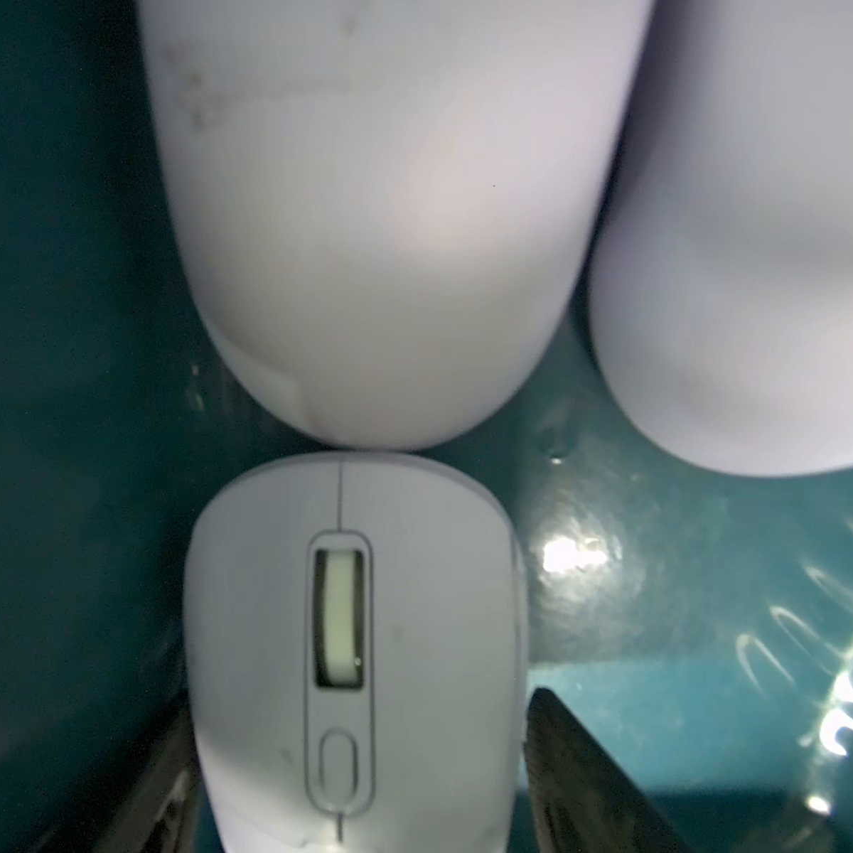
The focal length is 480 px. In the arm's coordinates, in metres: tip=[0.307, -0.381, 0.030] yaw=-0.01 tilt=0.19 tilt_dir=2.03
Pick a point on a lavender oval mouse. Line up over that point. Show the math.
Lavender oval mouse: pixel (353, 628)
Spot straight below the gripper: (363, 706)
Gap right in the picture: about 0.000 m
Gap up in the picture: about 0.025 m
Picture right, in the arm's axes = (cos(yaw), sin(yaw)) = (cos(-0.01), sin(-0.01)) = (1.000, -0.010)
Picture up, in the arm's axes = (-sin(yaw), cos(yaw)) = (0.010, 1.000)
Move = gap right * picture right + gap up * picture up = 0.000 * (1.000, -0.010) + 0.025 * (0.010, 1.000) = (0.000, 0.025) m
Target = tip + move = (0.307, -0.381) + (0.000, 0.025) = (0.307, -0.356) m
Length of the move = sqrt(0.000^2 + 0.025^2) = 0.025 m
Already lined up (within 0.02 m)? 0.025 >= 0.02, so no
